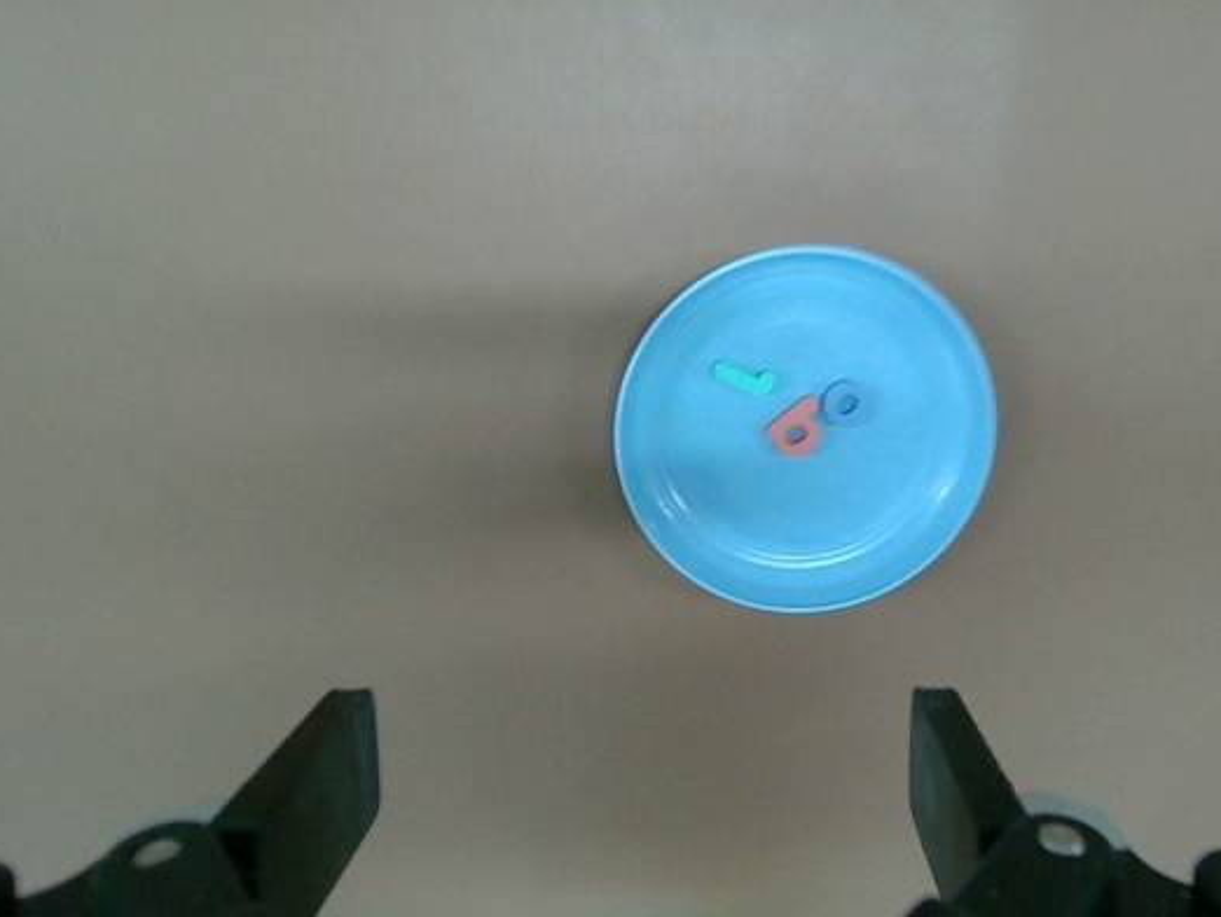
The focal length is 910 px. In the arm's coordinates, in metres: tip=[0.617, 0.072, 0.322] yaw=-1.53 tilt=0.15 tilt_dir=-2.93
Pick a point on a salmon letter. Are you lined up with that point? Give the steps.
Salmon letter: at (798, 426)
Spot straight below the gripper: (668, 347)
Offset right in the picture ~ 0.069 m
Offset up in the picture ~ -0.048 m
Picture right, in the arm's axes = (cos(yaw), sin(yaw)) = (cos(-1.53), sin(-1.53)) = (0.041, -0.999)
Picture up, in the arm's axes = (-sin(yaw), cos(yaw)) = (0.999, 0.041)
Move = offset right * picture right + offset up * picture up = 0.069 * (0.041, -0.999) + (-0.048) * (0.999, 0.041) = (-0.045, -0.071) m
New position = tip + move = (0.617, 0.072) + (-0.045, -0.071) = (0.572, 0.001) m
Distance to move = sqrt((-0.045)**2 + (-0.071)**2) = 0.084 m
Lined up (within 0.02 m)? 0.084 >= 0.02, so no
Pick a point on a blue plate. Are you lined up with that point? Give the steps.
Blue plate: at (906, 497)
Spot straight below the gripper: (668, 347)
Offset right in the picture ~ 0.128 m
Offset up in the picture ~ -0.087 m
Picture right, in the arm's axes = (cos(yaw), sin(yaw)) = (cos(-1.53), sin(-1.53)) = (0.041, -0.999)
Picture up, in the arm's axes = (-sin(yaw), cos(yaw)) = (0.999, 0.041)
Move = offset right * picture right + offset up * picture up = 0.128 * (0.041, -0.999) + (-0.087) * (0.999, 0.041) = (-0.082, -0.131) m
New position = tip + move = (0.617, 0.072) + (-0.082, -0.131) = (0.535, -0.059) m
Distance to move = sqrt((-0.082)**2 + (-0.131)**2) = 0.155 m
Lined up (within 0.02 m)? 0.155 >= 0.02, so no
